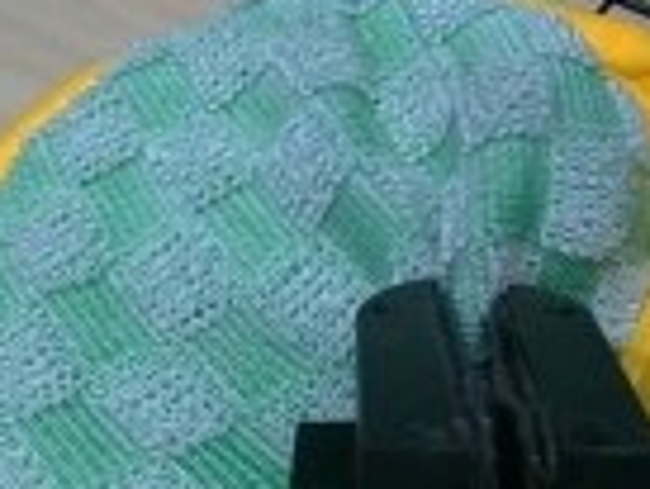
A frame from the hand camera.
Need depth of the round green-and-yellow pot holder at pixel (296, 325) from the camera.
about 11.2 centimetres
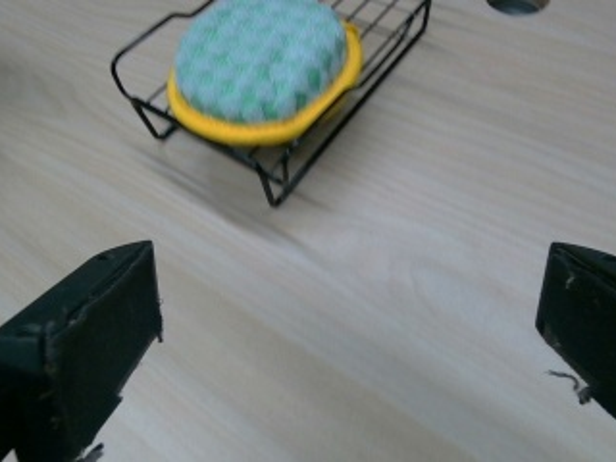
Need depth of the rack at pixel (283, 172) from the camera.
about 25.8 centimetres
